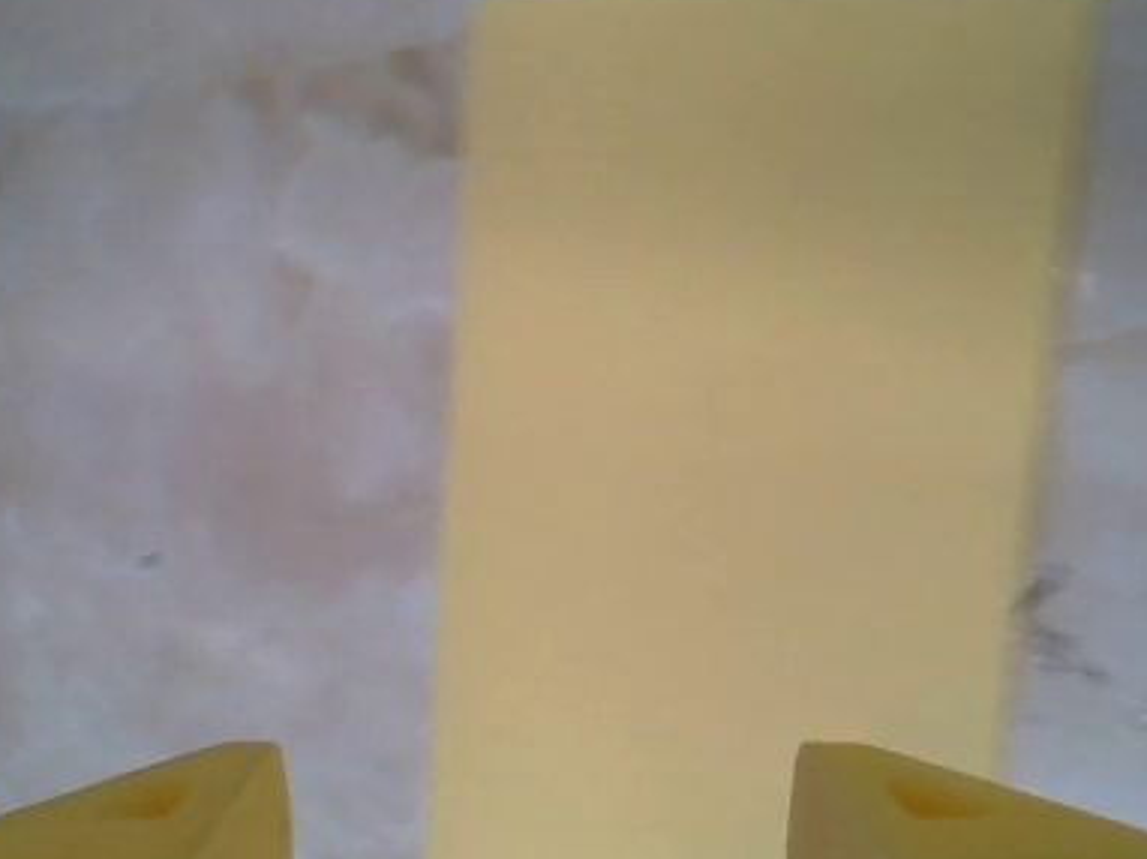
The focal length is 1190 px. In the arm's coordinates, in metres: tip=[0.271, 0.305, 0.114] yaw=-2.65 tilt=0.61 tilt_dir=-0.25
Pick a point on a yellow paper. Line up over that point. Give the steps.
Yellow paper: pixel (764, 220)
Where the gripper would land: (837, 545)
Offset right in the picture: about -0.011 m
Offset up in the picture: about 0.051 m
Picture right, in the arm's axes = (cos(yaw), sin(yaw)) = (cos(-2.65), sin(-2.65)) = (-0.882, -0.472)
Picture up, in the arm's axes = (-sin(yaw), cos(yaw)) = (0.472, -0.882)
Move = offset right * picture right + offset up * picture up = -0.011 * (-0.882, -0.472) + 0.051 * (0.472, -0.882) = (0.034, -0.040) m
Goal = tip + move = (0.271, 0.305) + (0.034, -0.040) = (0.305, 0.265) m
Length of the move = sqrt(0.034^2 + (-0.040)^2) = 0.052 m
Lined up before the move (within 0.02 m)? 0.052 >= 0.02, so no
